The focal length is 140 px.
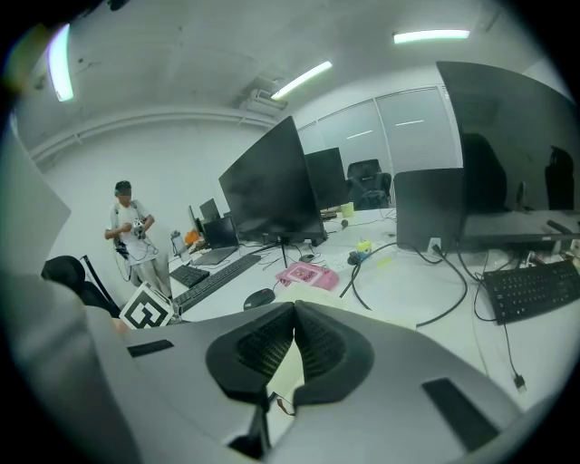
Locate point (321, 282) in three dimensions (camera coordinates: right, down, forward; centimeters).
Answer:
(7.7, 12.6, 33.9)

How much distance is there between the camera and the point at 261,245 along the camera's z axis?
2.789 feet

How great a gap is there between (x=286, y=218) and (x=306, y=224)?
0.290 ft

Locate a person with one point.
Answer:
(128, 231)

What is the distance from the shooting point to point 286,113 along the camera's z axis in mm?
2911

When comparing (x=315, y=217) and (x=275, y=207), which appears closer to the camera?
(x=315, y=217)

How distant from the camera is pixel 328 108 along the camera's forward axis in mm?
2320

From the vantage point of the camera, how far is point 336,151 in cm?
79.1

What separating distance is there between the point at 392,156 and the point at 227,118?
3451 millimetres

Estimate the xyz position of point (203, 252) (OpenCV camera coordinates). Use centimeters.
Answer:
(-75.5, 16.5, 106.8)

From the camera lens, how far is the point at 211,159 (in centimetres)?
247.1

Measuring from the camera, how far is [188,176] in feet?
7.116

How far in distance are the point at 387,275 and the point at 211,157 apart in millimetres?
3365

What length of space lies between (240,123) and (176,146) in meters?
1.643

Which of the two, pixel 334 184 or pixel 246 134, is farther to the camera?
pixel 246 134

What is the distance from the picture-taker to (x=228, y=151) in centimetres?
273.0

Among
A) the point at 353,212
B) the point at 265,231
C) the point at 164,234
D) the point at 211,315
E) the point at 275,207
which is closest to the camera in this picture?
the point at 211,315

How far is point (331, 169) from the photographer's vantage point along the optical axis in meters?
0.826
